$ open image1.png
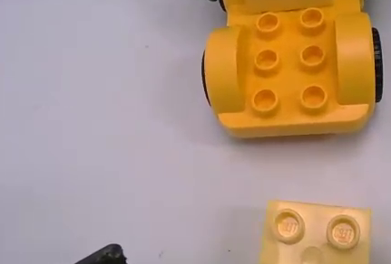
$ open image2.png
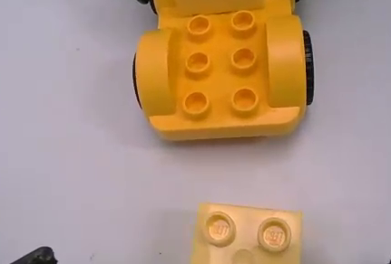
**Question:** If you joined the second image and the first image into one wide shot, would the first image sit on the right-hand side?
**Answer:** no

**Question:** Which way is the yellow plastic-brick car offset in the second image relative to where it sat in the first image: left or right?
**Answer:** left

